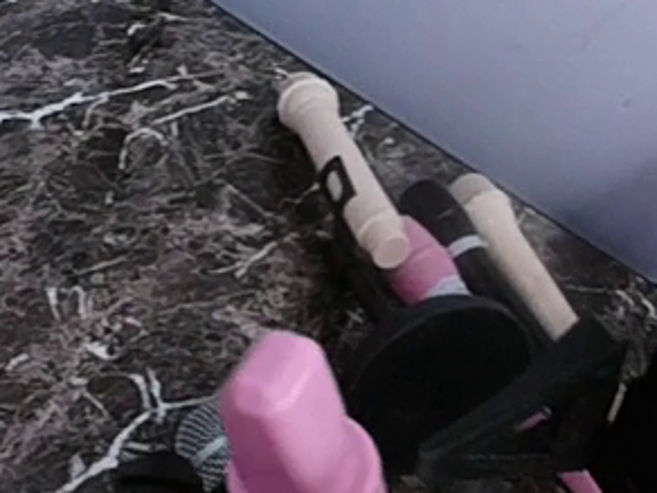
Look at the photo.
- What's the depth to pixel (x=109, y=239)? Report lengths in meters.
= 0.479
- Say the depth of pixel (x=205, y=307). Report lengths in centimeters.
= 46.7
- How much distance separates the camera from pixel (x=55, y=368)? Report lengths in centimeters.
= 39.8
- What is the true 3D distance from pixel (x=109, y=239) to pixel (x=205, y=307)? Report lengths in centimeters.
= 7.7
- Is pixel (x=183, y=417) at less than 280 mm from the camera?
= No.
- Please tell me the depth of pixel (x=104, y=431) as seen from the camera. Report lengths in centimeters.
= 38.3
